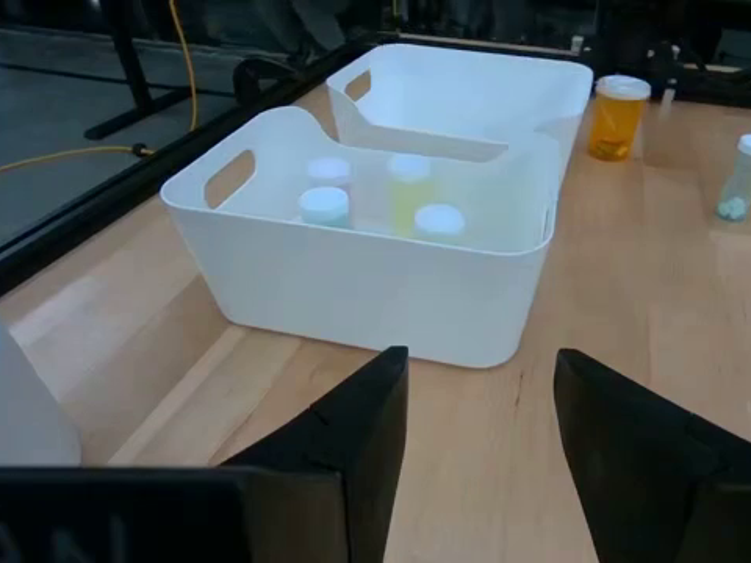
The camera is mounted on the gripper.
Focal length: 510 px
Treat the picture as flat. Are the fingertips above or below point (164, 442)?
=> Above.
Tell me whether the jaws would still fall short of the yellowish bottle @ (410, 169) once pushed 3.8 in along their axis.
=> Yes.
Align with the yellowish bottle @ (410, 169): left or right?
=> Left.
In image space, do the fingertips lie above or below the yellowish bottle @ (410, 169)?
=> Below.
